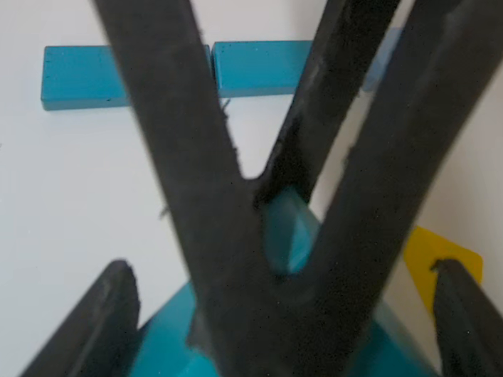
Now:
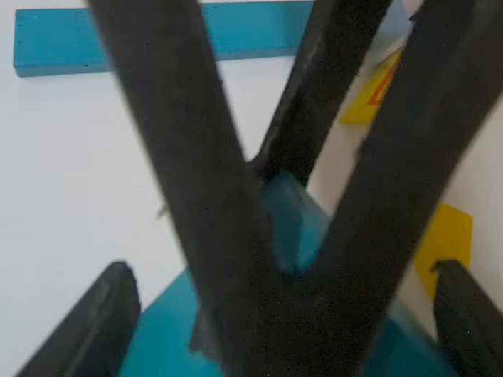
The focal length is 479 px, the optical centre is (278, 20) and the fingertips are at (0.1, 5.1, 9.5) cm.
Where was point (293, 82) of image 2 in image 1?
[296, 103]
